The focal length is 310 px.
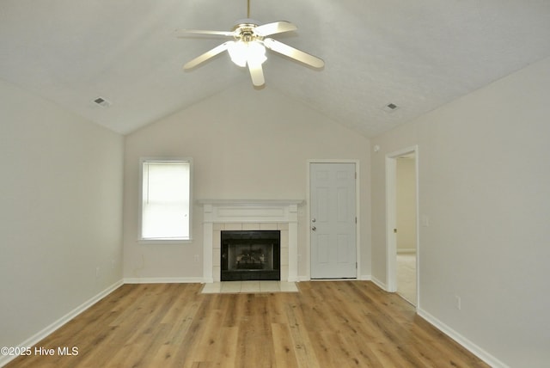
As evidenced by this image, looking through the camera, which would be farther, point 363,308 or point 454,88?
point 363,308

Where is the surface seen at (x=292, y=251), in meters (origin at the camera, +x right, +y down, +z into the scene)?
(0.31, 1.18, 5.42)

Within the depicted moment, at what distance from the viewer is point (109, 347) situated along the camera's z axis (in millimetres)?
3014

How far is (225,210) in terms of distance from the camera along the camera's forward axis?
17.6 feet

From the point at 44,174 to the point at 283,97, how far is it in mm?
3777

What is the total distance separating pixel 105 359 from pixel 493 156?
12.9ft

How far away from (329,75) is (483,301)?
120 inches

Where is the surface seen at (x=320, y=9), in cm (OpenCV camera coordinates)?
(42, -162, 289)

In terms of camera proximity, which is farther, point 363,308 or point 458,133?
point 363,308

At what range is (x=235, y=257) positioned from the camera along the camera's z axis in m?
5.46

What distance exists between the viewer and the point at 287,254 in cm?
543

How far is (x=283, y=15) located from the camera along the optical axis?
10.7 ft

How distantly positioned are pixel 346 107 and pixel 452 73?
196 centimetres

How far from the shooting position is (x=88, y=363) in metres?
2.73

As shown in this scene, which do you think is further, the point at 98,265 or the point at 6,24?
the point at 98,265

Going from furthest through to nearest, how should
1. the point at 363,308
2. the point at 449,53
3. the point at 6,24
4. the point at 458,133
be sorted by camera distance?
the point at 363,308 → the point at 458,133 → the point at 449,53 → the point at 6,24

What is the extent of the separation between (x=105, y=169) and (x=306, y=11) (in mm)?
3550

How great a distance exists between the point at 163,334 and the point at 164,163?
2.97 m

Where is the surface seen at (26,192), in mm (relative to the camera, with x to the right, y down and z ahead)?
(-2399, 79, 2988)

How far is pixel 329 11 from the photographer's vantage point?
2859 mm

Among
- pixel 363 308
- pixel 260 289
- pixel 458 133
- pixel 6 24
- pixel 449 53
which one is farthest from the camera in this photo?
pixel 260 289

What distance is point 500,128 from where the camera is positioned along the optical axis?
2.68 metres

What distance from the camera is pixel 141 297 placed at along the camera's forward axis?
450 cm
